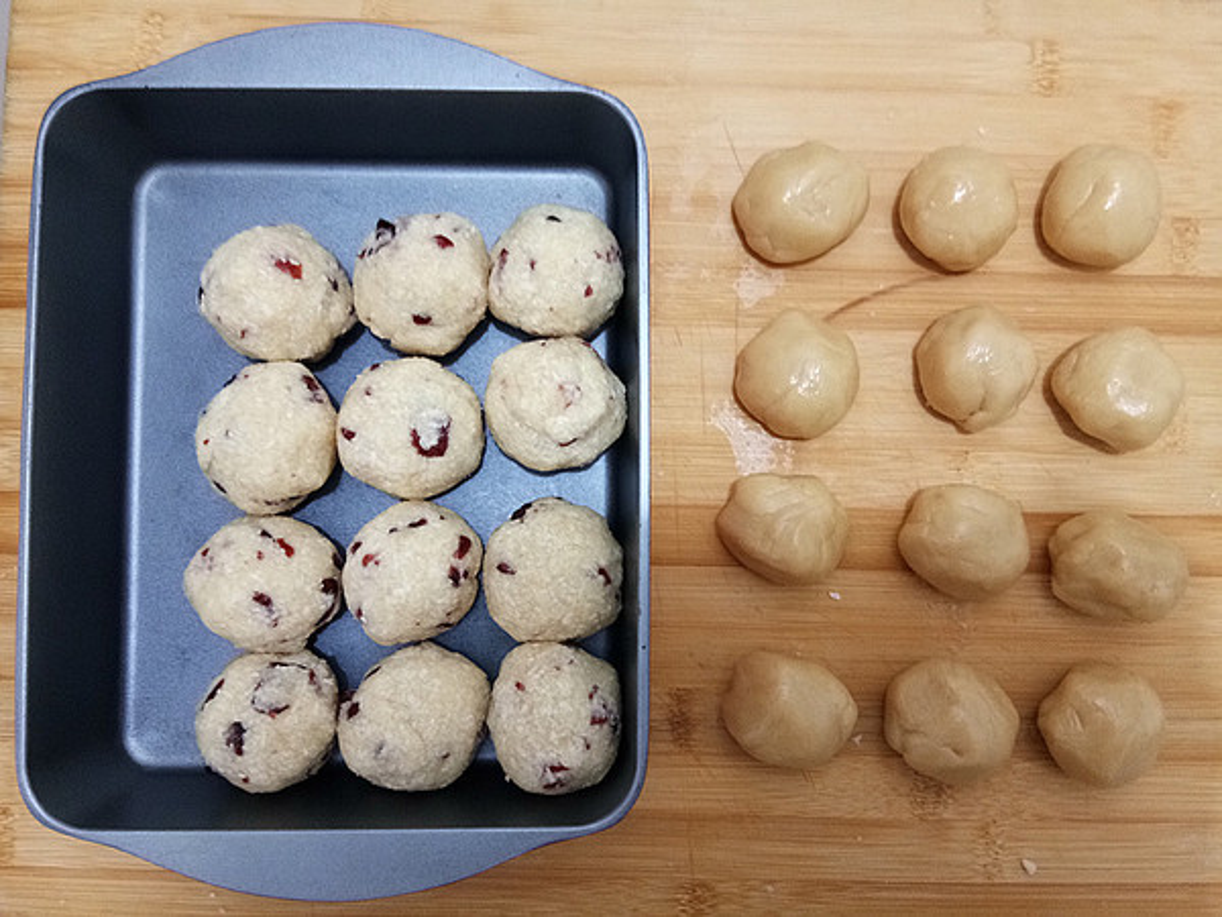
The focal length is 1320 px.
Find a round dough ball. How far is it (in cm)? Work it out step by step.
Location: (265, 583)
Edges: (184, 585), (339, 579)
Apparent size = √((339 − 184)² + (585 − 579)²) = 155 px
True size ≈ 4.4 cm
Depth = focal length × true size ÷ apparent size = 1320 × 4.4 ÷ 155 = 37.5 cm
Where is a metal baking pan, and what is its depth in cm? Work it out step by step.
Location: (170, 361)
Edges: (225, 881), (335, 25)
Apparent size = √((335 − 225)² + (881 − 25)²) = 863 px
True size ≈ 25.4 cm
Depth = focal length × true size ÷ apparent size = 1320 × 25.4 ÷ 863 = 38.9 cm
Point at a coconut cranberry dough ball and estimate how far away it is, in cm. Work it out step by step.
Location: (275, 294)
Edges: (204, 270), (355, 320)
Apparent size = √((355 − 204)² + (320 − 270)²) = 159 px
True size ≈ 4.6 cm
Depth = focal length × true size ÷ apparent size = 1320 × 4.6 ÷ 159 = 38.2 cm
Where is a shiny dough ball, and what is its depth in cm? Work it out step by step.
Location: (1117, 567)
Edges: (1049, 547), (1186, 587)
Apparent size = √((1186 − 1049)² + (587 − 547)²) = 143 px
True size ≈ 4.3 cm
Depth = focal length × true size ÷ apparent size = 1320 × 4.3 ÷ 143 = 39.7 cm
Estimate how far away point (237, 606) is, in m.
0.371
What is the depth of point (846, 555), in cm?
40.7
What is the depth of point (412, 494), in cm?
38.3
